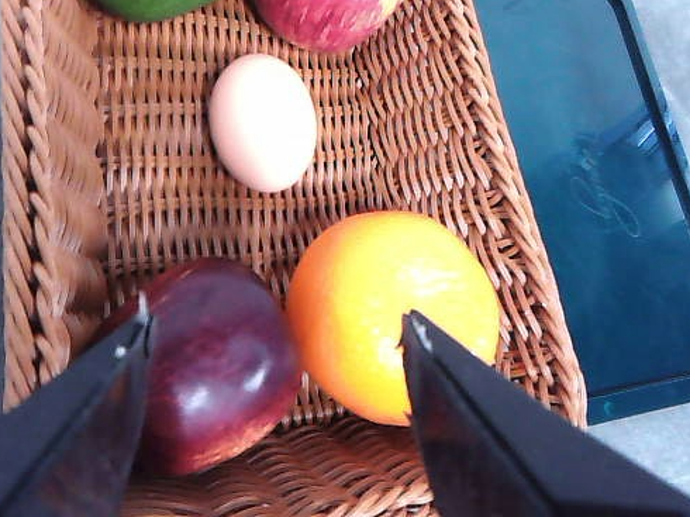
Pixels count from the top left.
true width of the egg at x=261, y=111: 4.4 cm
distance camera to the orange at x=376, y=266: 22.3 cm
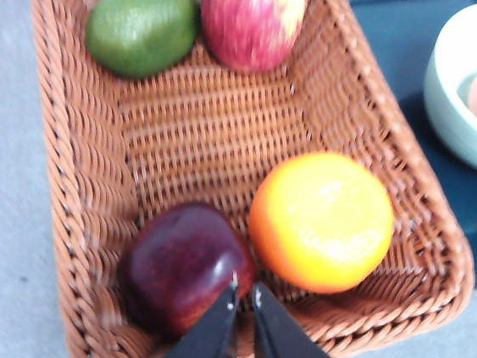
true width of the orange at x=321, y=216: 7.3 cm
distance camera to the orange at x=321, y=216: 19.1 cm
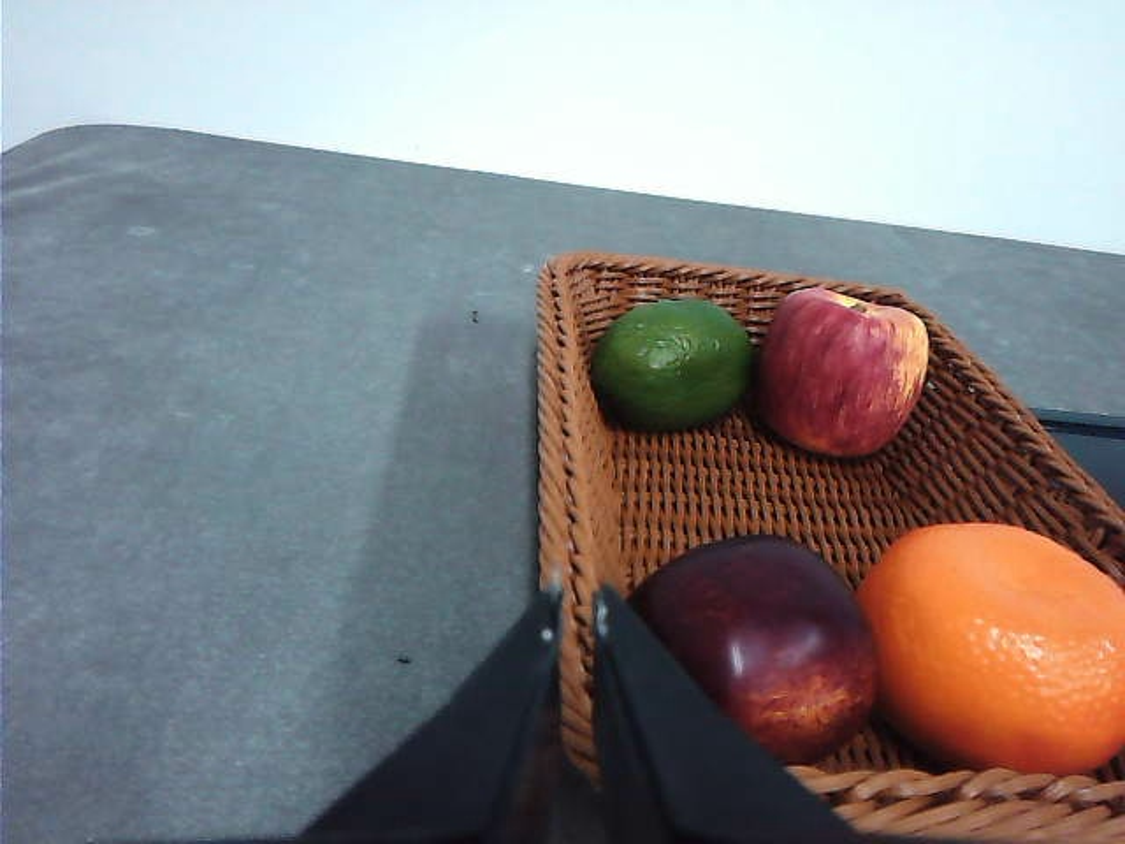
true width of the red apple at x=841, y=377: 6.7 cm
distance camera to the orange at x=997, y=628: 20.8 cm
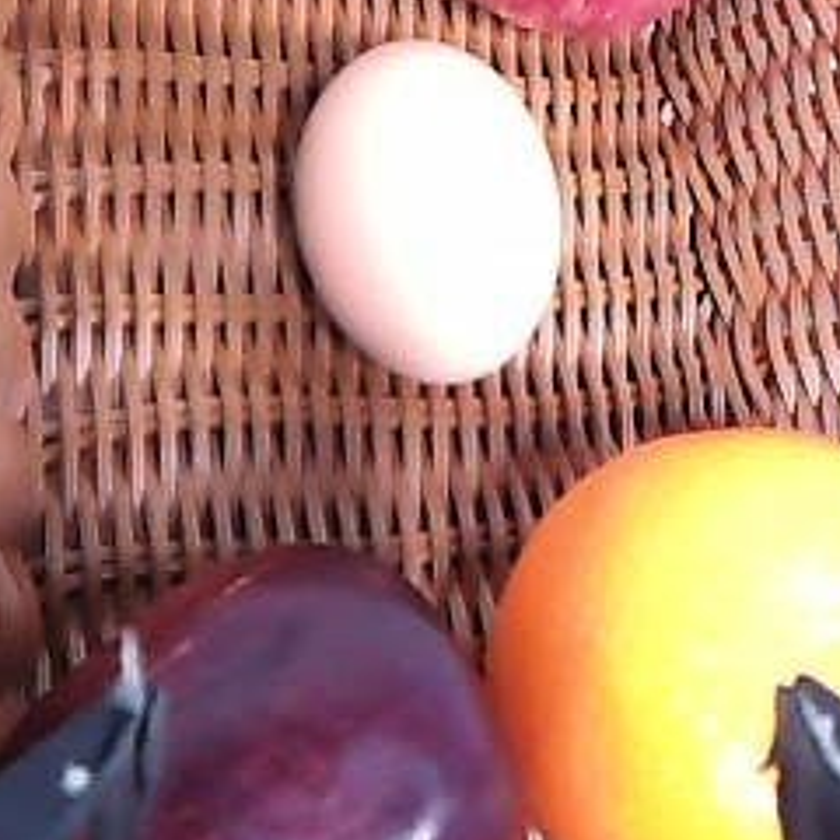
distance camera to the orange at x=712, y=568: 22.3 cm
